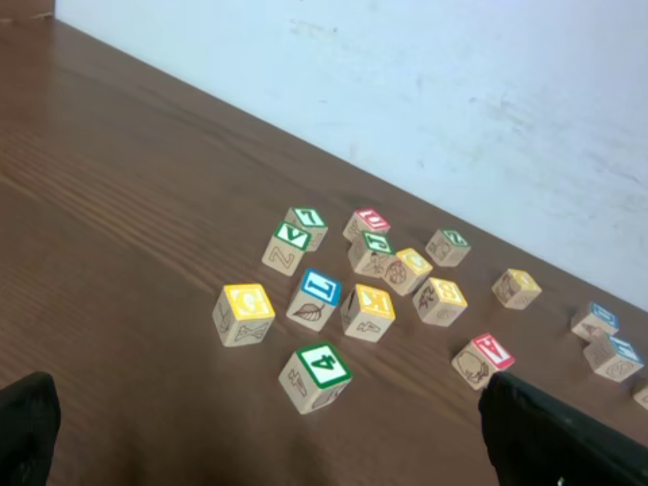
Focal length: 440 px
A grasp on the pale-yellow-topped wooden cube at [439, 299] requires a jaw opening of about 45 mm.
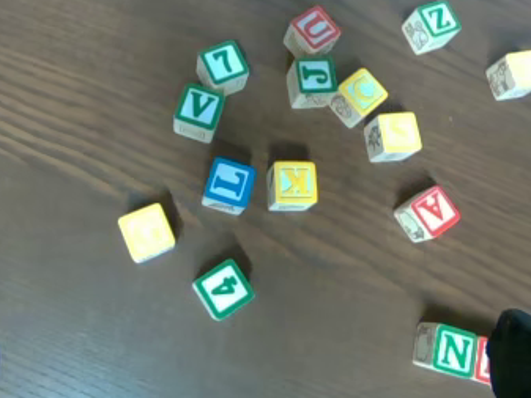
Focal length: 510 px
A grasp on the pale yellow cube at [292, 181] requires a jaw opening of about 33 mm.
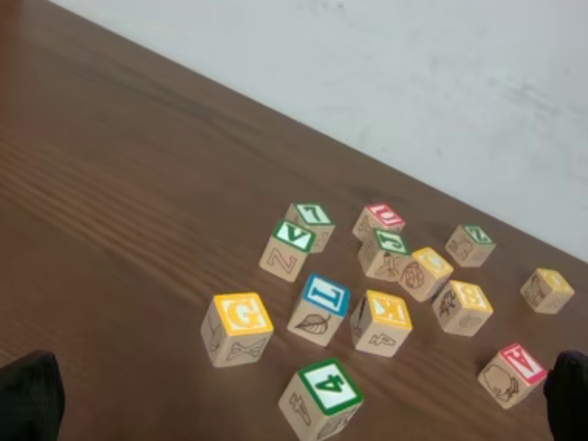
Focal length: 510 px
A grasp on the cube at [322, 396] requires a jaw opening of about 41 mm.
